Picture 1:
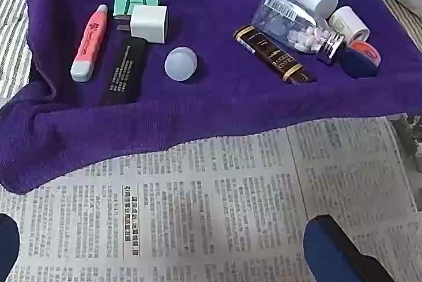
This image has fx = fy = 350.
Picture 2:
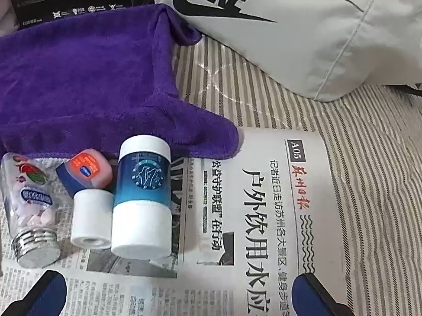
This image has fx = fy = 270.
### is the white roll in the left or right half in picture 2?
left

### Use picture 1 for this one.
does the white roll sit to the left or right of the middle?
right

